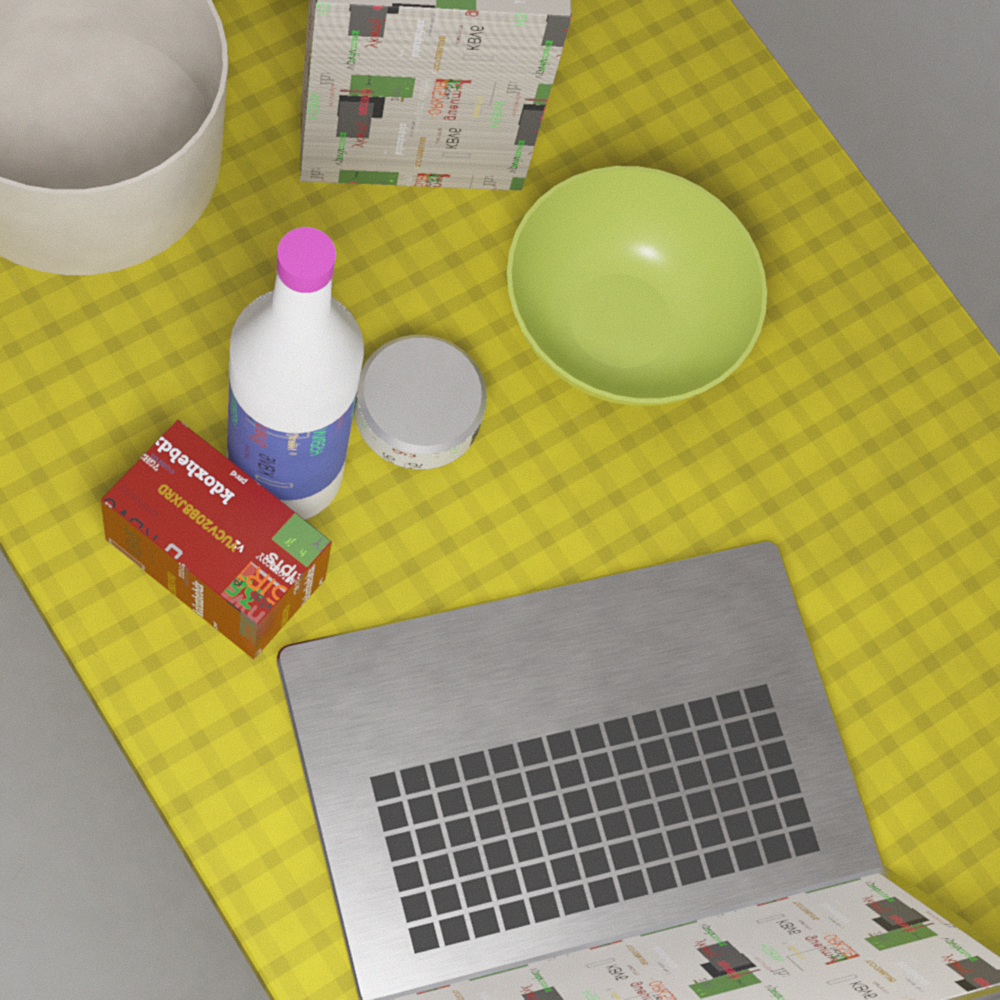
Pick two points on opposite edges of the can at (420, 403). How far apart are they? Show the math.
Actual span ~ 8.9 cm
Opposite edges: (410, 468), (432, 336)
Apparent span = sqrt((432 - 410)**2 + (468 - 336)**2) = 134 px
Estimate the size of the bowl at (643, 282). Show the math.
Actual span ~ 16.8 cm
Opposite edges: (519, 324), (754, 245)
Apparent span = sqrt((754 - 519)**2 + (324 - 245)**2) = 248 px
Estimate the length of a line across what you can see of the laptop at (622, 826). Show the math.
Actual span ~ 34.0 cm
Opposite edges: (331, 890), (854, 775)
Apparent span = sqrt((854 - 331)**2 + (890 - 775)**2) = 535 px
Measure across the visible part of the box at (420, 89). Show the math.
Actual span ~ 15.8 cm
Opposite edges: (302, 85), (548, 95)
Apparent span = sqrt((548 - 302)**2 + (95 - 85)**2) = 246 px
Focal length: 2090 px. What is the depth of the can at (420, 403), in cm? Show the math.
Depth = focal length * actual span / apparent span = 2090 * 8.9 / 134 = 138.8 cm
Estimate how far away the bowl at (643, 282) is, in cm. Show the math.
Depth = focal length * actual span / apparent span = 2090 * 16.8 / 248 = 141.6 cm
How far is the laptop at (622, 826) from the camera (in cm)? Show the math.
Depth = focal length * actual span / apparent span = 2090 * 34.0 / 535 = 132.8 cm
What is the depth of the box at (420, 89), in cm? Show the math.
Depth = focal length * actual span / apparent span = 2090 * 15.8 / 246 = 134.2 cm
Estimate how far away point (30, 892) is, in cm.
202.3
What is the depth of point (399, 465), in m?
1.370
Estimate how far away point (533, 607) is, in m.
1.340
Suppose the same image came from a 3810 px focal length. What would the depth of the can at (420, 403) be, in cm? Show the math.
Depth = focal length * actual span / apparent span = 3810 * 8.9 / 134 = 253.1 cm
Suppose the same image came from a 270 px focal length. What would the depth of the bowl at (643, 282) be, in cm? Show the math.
Depth = focal length * actual span / apparent span = 270 * 16.8 / 248 = 18.3 cm
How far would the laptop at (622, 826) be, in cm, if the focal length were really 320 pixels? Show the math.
Depth = focal length * actual span / apparent span = 320 * 34.0 / 535 = 20.3 cm
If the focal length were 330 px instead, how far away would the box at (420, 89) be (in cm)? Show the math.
Depth = focal length * actual span / apparent span = 330 * 15.8 / 246 = 21.2 cm
